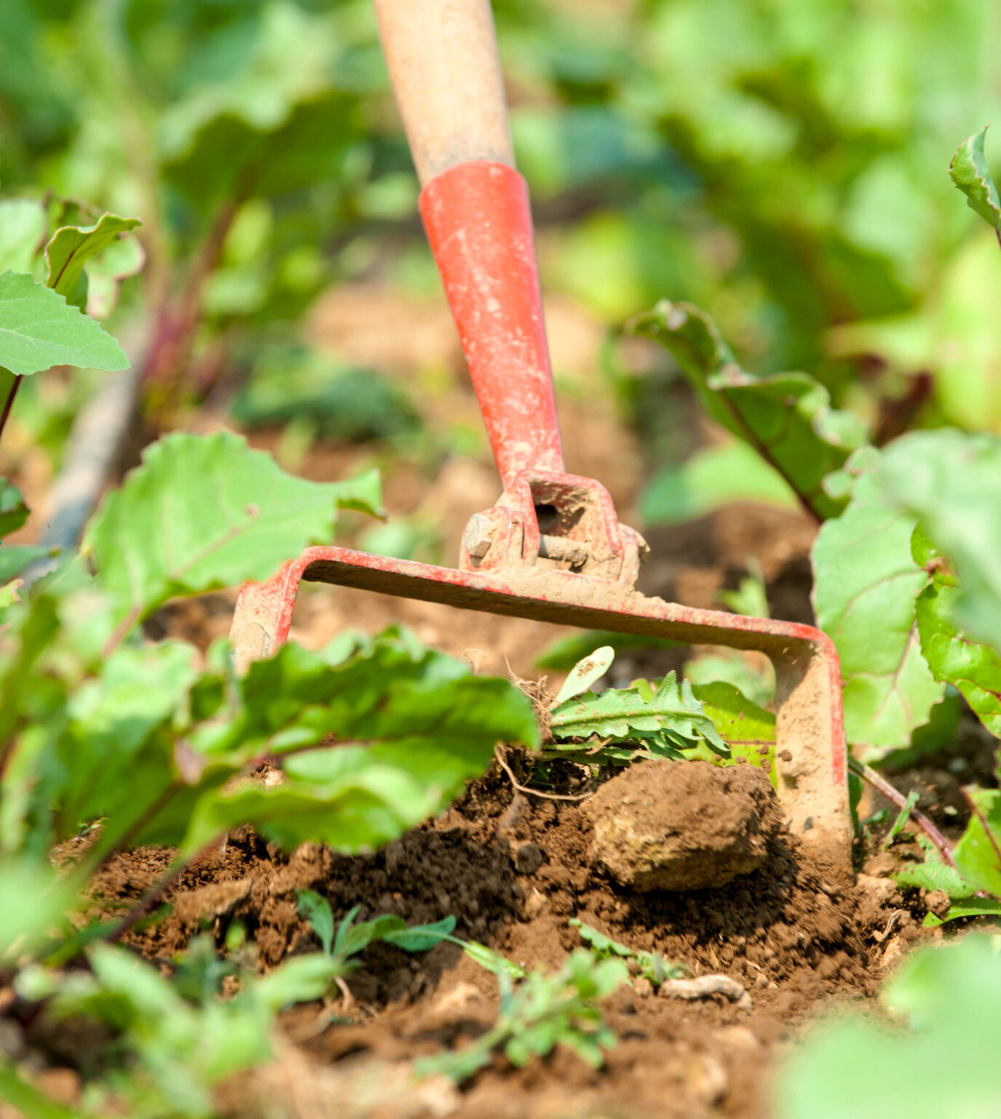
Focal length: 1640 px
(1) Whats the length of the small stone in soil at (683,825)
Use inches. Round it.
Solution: Approximately 2in.
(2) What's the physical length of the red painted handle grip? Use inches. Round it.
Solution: Approximately 4in.
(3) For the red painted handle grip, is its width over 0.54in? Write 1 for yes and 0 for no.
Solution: 1
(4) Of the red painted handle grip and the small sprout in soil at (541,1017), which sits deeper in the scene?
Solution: The red painted handle grip.
